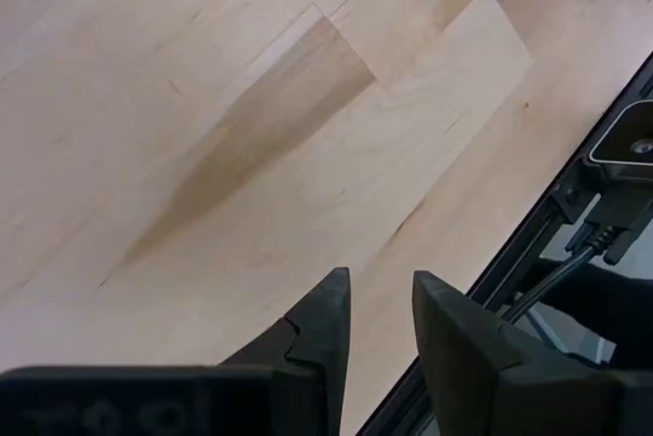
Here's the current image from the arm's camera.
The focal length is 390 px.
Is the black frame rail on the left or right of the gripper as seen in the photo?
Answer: My answer: right.
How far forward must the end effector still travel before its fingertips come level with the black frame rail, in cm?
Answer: Roughly 4.4 cm ahead of the tips.
